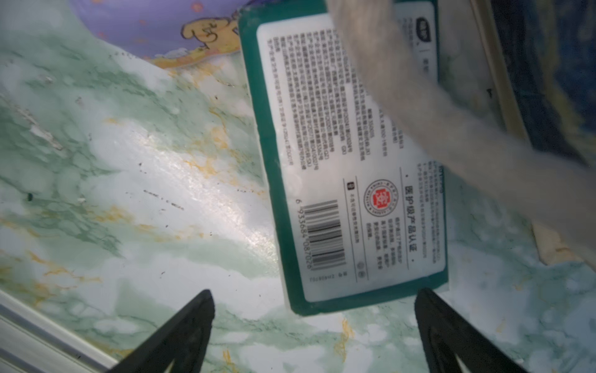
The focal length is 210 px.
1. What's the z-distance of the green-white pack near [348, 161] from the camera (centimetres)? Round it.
Estimated at 9 centimetres.
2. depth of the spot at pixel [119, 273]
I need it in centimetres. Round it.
Roughly 15 centimetres.
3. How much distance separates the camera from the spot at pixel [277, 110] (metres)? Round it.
Estimated at 0.09 metres.
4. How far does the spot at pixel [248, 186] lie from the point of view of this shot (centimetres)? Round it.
Depth: 15 centimetres.
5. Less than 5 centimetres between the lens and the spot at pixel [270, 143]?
No
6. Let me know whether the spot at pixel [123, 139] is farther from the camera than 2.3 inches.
Yes
